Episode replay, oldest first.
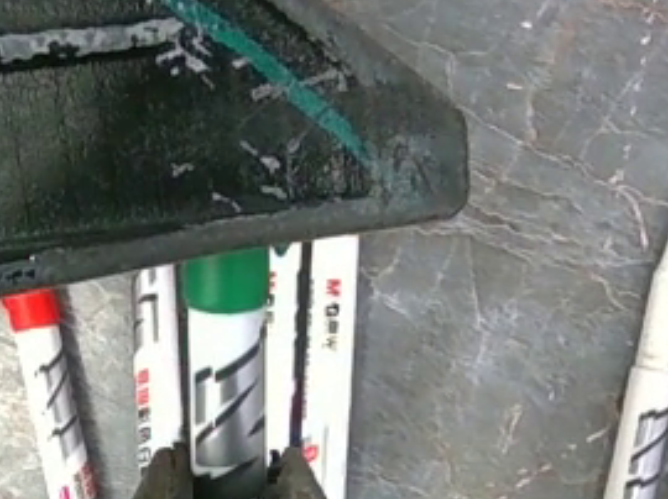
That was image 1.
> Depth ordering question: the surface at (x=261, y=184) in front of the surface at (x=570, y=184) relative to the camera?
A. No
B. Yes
B
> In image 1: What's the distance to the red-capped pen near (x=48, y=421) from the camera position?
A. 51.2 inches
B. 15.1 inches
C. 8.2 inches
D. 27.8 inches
C
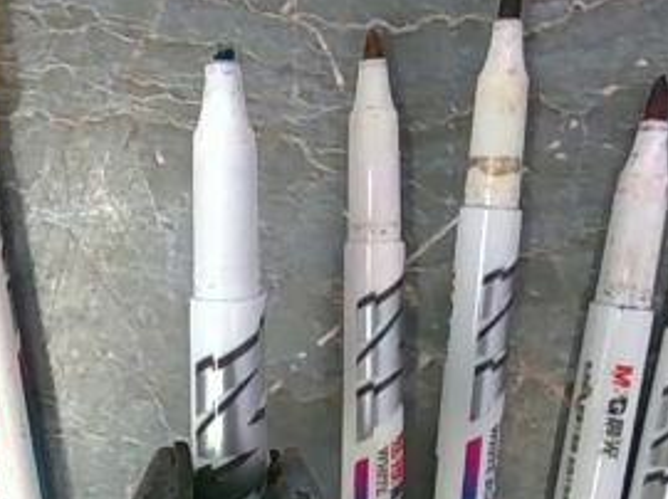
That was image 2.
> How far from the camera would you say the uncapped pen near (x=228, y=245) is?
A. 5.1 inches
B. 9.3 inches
A
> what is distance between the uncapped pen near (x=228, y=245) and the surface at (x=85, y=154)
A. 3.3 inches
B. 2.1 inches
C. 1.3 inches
B
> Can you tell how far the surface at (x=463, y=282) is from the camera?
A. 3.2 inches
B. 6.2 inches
B
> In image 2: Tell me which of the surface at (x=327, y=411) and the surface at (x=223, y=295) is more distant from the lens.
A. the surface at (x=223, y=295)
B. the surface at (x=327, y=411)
B
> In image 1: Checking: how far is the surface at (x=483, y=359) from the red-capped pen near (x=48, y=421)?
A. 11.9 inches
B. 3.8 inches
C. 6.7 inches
B
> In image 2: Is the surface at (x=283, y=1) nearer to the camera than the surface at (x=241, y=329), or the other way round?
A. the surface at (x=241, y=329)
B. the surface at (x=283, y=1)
A
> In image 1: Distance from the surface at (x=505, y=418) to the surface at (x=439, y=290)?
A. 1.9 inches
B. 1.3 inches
B
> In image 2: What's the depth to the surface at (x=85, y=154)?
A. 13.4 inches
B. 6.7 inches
B
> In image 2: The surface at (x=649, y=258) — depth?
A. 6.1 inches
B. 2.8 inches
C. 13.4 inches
A
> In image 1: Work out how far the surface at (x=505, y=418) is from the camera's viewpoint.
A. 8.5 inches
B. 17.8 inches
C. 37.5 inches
A
